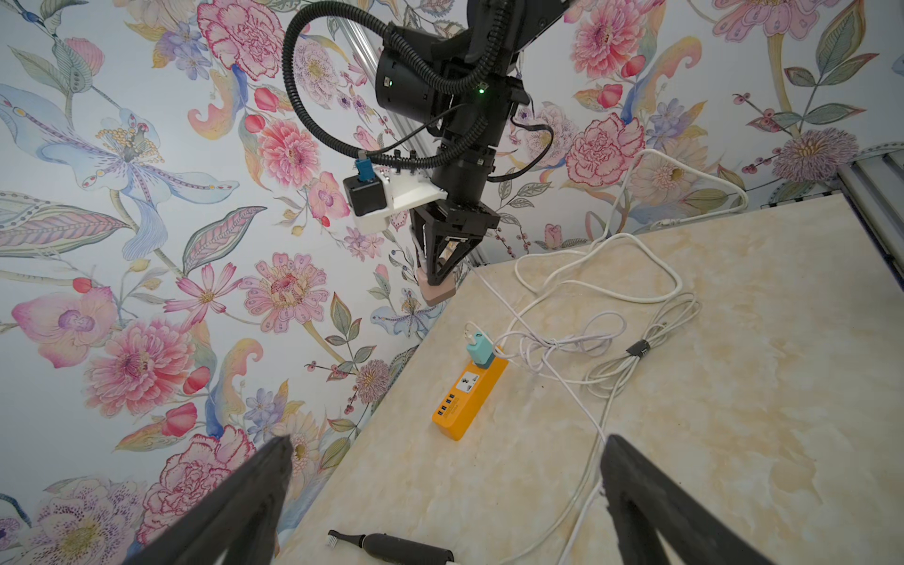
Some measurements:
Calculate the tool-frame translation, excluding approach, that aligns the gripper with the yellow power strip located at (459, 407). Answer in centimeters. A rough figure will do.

right 2 centimetres; down 31 centimetres

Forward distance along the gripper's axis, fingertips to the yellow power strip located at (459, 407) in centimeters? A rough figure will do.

29 centimetres

